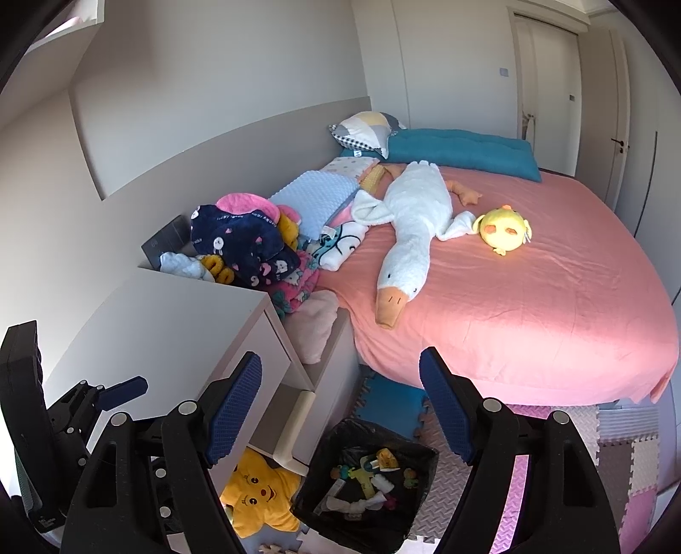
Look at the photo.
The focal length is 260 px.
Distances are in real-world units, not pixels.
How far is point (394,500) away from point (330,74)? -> ~91 in
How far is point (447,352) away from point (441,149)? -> ~52 in
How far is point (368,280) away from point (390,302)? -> ~5 in
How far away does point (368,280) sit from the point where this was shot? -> ~31 in
